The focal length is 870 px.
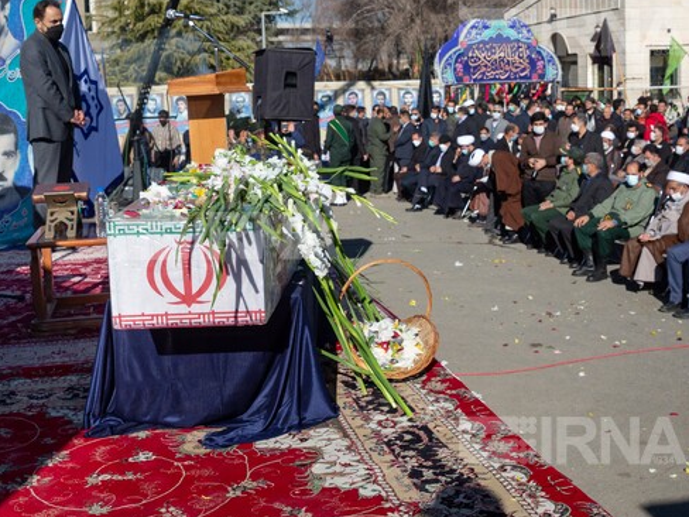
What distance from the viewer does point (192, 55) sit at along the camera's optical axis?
94.0 feet

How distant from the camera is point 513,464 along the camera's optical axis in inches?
174

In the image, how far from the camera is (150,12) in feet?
91.2

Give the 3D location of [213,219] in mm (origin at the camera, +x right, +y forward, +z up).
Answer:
(-660, 4402, 199)

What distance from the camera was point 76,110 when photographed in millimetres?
7312

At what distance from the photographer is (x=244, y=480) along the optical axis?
4.18 metres

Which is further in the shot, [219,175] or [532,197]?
[532,197]

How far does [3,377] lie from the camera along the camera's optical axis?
567 centimetres

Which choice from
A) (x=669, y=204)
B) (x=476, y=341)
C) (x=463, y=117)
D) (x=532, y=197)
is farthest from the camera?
(x=463, y=117)

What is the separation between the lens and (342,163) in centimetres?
1751

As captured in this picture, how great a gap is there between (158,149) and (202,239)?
15.5m

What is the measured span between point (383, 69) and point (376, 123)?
23503 mm

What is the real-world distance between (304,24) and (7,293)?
134 feet

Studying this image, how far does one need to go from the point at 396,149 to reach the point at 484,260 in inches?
285

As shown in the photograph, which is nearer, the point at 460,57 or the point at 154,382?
the point at 154,382

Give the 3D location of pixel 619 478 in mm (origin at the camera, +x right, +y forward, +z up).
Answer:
(1344, 4374, -1070)

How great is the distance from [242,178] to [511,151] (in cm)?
833

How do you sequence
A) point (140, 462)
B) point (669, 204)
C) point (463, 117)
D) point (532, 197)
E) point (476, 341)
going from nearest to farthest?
point (140, 462) < point (476, 341) < point (669, 204) < point (532, 197) < point (463, 117)

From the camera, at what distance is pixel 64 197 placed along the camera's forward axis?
6465mm

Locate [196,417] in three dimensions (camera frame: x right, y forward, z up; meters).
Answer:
(-0.81, 4.86, -0.87)

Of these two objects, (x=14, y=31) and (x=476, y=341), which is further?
(x=14, y=31)

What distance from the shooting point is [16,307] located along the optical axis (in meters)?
7.54

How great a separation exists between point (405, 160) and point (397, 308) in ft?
31.1
